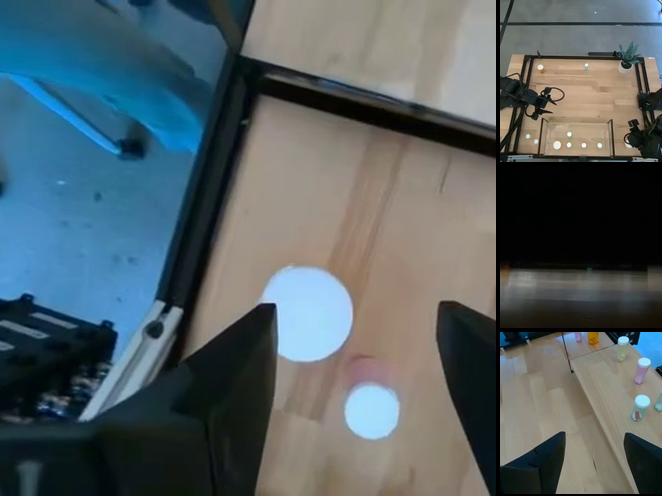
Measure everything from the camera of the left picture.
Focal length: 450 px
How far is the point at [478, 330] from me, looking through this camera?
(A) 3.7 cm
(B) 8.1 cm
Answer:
(B)
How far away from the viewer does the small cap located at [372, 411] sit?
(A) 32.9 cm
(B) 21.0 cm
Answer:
(B)
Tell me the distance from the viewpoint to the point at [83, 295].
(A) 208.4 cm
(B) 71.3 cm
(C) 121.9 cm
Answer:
(C)
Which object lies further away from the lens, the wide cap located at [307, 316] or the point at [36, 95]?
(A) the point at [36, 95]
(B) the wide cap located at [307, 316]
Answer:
(A)
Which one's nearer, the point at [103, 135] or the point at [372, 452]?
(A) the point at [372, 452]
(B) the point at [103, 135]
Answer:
(A)
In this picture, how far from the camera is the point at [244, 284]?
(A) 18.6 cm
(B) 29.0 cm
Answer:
(B)
